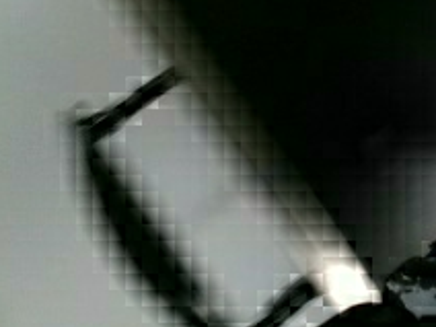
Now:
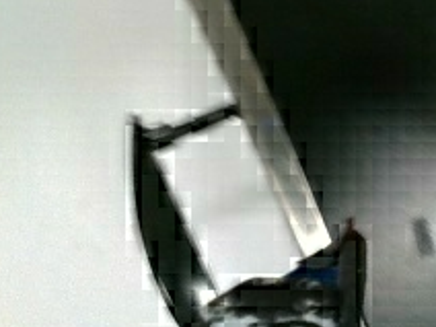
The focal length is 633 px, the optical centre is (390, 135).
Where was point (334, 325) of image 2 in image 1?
on the gripper
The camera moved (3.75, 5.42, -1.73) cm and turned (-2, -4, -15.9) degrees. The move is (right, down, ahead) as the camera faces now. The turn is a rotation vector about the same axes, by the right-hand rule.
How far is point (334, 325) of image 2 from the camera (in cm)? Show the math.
Same point in image 1: it moves with the camera, so can't triangulate
Depth by eye ≈ 10.9 cm
